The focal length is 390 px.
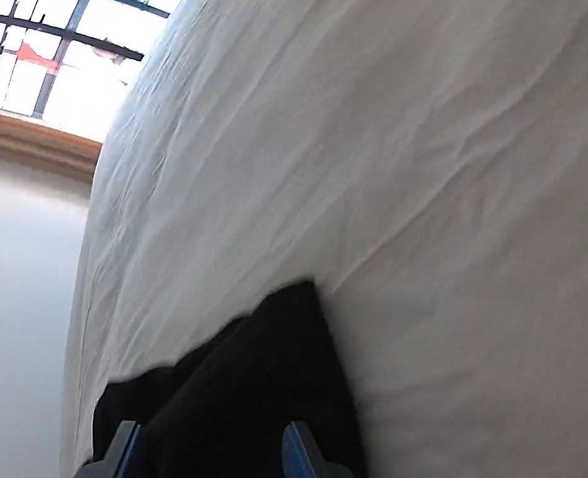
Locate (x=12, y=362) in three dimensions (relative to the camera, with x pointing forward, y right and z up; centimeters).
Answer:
(114.7, -108.3, -43.6)

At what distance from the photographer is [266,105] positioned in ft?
0.88

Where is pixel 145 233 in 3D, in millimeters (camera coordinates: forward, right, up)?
(397, -159, 9)

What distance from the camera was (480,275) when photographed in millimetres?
106

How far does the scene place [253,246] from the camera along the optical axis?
21.2cm

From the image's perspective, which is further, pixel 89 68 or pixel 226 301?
pixel 89 68

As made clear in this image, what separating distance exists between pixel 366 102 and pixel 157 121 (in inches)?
18.21

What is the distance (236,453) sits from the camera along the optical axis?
139 mm

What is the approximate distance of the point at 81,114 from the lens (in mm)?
2614

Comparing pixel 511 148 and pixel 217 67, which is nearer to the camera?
pixel 511 148

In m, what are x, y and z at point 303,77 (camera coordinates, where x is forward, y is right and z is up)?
(0.240, 0.011, 0.107)

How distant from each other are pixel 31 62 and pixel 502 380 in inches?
140.38

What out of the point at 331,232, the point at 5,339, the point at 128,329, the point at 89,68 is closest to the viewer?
the point at 331,232

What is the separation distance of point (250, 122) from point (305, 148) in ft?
0.29

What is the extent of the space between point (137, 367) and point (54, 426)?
121.5 cm

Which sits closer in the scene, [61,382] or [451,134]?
[451,134]

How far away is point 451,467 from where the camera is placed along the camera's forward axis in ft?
0.28

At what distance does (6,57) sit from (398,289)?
3607 millimetres

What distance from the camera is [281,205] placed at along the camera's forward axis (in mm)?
204

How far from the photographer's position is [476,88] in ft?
0.43

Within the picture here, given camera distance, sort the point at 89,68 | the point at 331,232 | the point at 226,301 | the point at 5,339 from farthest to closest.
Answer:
the point at 89,68 → the point at 5,339 → the point at 226,301 → the point at 331,232

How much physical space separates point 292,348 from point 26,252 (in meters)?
1.94

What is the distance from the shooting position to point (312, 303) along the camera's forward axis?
5.98 inches
